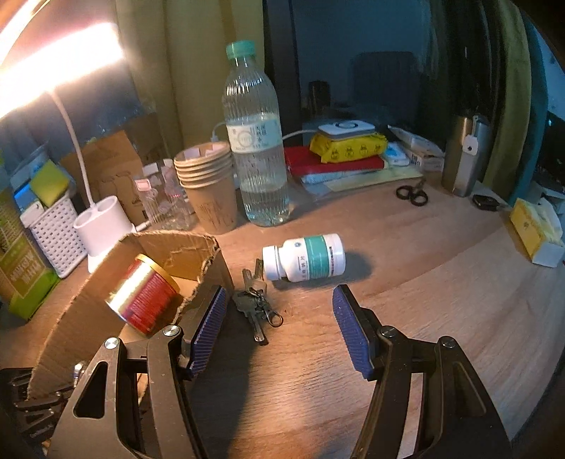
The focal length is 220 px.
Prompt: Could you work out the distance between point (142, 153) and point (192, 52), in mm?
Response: 203 millimeters

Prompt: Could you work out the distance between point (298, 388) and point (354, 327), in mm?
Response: 100 millimeters

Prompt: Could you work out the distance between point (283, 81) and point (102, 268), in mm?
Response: 487 millimeters

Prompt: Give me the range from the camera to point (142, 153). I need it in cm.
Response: 27.1 centimeters

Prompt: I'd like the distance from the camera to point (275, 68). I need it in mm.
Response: 386 millimeters

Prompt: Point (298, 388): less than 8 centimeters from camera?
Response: no

